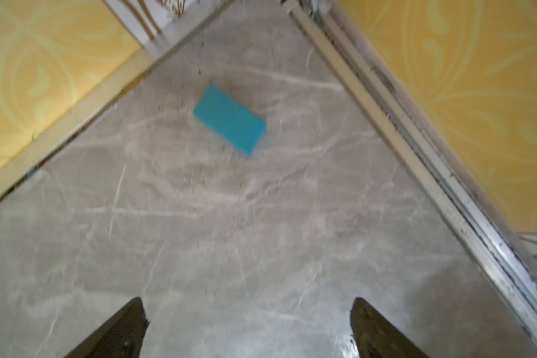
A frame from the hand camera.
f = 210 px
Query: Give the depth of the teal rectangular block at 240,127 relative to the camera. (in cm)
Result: 18.3 cm.
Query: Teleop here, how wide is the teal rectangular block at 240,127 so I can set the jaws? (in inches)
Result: 1.2 in.
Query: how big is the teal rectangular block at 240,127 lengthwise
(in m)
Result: 0.061 m.
